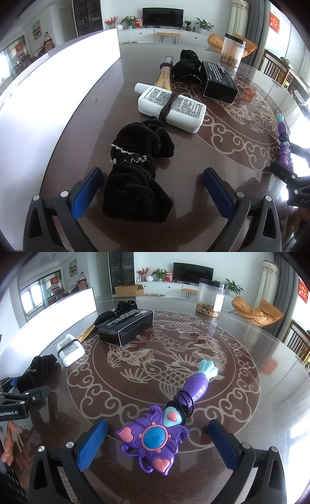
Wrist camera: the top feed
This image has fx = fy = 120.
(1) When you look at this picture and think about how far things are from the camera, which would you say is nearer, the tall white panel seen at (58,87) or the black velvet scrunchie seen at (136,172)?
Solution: black velvet scrunchie
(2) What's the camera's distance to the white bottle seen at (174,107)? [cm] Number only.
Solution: 14.5
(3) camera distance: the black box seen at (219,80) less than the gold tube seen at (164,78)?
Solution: Yes
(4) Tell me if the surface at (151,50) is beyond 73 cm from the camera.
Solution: No
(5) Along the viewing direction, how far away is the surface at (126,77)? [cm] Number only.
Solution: 22.3
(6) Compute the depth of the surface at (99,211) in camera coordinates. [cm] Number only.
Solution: 9.3
